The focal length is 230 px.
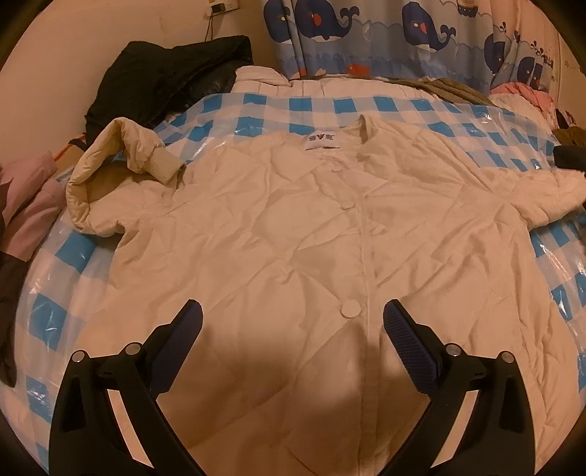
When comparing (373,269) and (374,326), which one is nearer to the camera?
(374,326)

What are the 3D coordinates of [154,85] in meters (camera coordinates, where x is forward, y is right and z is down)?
(0.430, -0.378, -0.426)

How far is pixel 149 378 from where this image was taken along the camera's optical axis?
2.15 inches

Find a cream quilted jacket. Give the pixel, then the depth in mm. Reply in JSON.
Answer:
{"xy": [293, 234], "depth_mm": 172}

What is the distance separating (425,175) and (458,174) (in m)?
0.052

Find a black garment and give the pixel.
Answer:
(171, 73)

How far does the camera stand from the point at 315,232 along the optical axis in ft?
0.562

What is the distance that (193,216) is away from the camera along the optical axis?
191 millimetres

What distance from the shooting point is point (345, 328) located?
5.01 inches

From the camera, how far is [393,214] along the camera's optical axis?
17.1 cm

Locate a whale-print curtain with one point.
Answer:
[366,33]

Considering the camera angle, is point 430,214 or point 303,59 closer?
point 430,214

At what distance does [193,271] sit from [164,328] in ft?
0.282

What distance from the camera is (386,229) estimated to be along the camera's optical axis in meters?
0.166

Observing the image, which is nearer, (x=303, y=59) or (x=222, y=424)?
(x=222, y=424)

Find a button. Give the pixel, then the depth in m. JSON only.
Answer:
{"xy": [349, 308], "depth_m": 0.133}

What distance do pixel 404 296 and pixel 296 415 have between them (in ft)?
0.331

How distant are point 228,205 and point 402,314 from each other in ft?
0.539

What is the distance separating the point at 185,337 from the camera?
3.40 inches

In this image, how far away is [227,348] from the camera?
126 millimetres

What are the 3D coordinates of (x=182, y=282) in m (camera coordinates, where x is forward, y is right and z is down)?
(0.155, -0.081, 0.032)
